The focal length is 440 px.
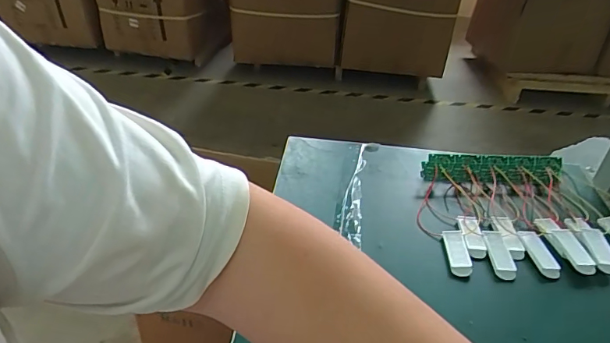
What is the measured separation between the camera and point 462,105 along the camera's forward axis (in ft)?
8.281

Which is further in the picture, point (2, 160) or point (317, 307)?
point (317, 307)

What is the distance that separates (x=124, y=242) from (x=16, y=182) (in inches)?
2.13

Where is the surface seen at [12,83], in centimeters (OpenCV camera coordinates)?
(-12.0, -3.6, 18.3)

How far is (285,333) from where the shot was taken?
0.819ft

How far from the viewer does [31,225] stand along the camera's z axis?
192mm

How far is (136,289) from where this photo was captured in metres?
0.242

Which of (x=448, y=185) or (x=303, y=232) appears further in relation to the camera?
(x=448, y=185)

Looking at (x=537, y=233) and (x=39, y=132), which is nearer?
(x=39, y=132)

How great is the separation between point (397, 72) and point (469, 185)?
210.7 centimetres

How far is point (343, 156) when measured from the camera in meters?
0.595

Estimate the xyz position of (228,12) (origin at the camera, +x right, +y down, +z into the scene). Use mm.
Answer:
(-418, -877, 2446)

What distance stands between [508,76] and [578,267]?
8.253 feet

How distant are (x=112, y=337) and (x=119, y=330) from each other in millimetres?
24

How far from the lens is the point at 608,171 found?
0.554 metres

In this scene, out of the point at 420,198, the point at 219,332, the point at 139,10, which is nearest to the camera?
the point at 420,198

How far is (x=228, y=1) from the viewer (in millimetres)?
2471

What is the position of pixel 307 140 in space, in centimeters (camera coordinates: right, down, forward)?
(0.4, -4.3, 62.6)

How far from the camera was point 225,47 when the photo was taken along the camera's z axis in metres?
2.623

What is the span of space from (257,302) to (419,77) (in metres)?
2.459

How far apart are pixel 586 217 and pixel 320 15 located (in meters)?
2.040

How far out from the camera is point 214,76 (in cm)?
255.4

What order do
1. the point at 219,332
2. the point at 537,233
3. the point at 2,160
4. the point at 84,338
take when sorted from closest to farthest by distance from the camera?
1. the point at 2,160
2. the point at 537,233
3. the point at 219,332
4. the point at 84,338
